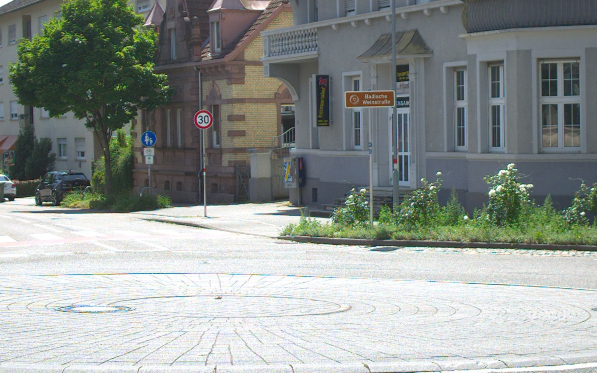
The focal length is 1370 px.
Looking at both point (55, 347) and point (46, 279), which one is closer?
point (55, 347)

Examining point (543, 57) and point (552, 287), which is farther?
point (543, 57)

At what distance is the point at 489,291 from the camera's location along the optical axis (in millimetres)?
16208

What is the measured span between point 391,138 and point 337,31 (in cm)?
477

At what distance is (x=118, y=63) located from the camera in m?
54.5

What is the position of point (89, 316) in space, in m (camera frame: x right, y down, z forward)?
(-1.92, 1.19, 12.55)

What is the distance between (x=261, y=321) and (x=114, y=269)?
7333 millimetres

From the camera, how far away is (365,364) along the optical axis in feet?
29.7

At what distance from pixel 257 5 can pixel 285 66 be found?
28.8 ft

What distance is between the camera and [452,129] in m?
36.4

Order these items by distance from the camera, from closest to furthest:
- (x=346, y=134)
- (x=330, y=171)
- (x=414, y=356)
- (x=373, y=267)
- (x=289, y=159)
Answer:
(x=414, y=356) < (x=373, y=267) < (x=346, y=134) < (x=330, y=171) < (x=289, y=159)

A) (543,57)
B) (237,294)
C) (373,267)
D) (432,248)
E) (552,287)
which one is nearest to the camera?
(237,294)

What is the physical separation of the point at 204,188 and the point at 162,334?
4423 cm

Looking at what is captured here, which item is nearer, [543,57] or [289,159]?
[543,57]

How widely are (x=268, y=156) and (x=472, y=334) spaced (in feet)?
126

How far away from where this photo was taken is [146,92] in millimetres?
54246

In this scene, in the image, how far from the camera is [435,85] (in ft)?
121

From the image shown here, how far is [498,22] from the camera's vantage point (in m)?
33.0

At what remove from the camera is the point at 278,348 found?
999cm

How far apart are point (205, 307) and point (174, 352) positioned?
11.9 ft

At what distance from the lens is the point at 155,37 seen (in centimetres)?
5566

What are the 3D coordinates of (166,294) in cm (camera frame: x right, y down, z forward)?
(-146, 119, 1501)

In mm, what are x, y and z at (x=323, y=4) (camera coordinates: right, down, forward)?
(833, -6019, 45498)
